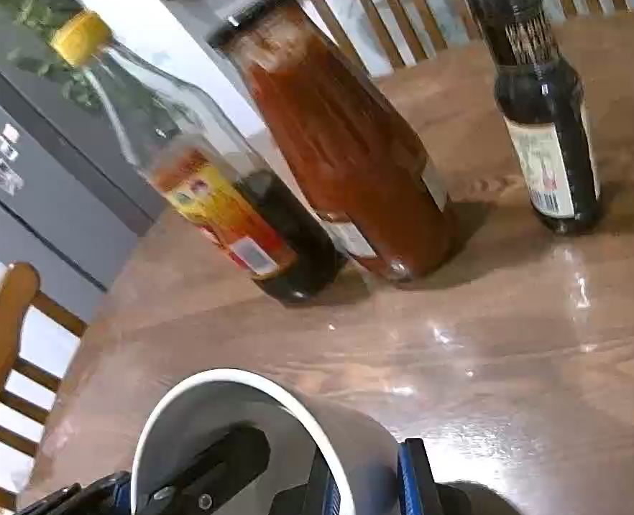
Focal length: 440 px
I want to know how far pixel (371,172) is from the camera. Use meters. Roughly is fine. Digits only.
0.22
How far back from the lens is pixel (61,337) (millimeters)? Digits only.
1758
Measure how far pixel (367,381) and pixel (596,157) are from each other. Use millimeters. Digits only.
216
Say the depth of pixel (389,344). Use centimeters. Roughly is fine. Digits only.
25
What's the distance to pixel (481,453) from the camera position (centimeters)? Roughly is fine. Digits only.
18
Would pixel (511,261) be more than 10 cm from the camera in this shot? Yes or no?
yes
